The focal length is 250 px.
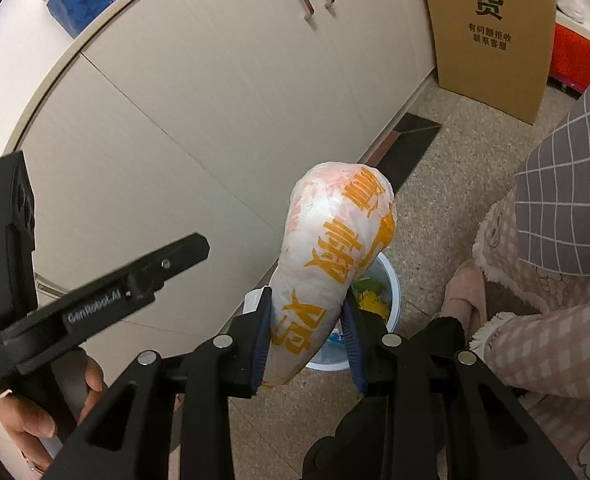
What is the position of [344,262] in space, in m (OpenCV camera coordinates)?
(0.020, 0.009, 0.102)

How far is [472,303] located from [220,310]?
0.620m

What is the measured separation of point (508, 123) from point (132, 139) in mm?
1076

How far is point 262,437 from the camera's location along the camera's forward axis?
0.602 meters

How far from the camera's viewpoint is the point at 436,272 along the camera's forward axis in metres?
0.578

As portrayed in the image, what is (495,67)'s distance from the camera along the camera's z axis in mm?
491

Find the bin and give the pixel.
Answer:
(392, 300)

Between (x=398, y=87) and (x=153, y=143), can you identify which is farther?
(x=398, y=87)

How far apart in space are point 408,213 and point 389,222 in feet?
2.048

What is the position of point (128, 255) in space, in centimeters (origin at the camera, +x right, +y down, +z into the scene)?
(-30.6, 3.1, 39.6)

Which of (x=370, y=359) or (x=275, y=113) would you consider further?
(x=275, y=113)

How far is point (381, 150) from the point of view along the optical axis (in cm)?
77.6

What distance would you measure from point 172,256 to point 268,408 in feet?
2.322

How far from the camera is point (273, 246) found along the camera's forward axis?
67.3 centimetres

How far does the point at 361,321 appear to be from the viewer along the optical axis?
0.299ft

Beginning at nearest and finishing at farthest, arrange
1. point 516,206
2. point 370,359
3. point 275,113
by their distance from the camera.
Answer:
point 370,359, point 516,206, point 275,113

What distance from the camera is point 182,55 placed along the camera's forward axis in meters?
0.274

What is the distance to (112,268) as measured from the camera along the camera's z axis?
15.03 inches
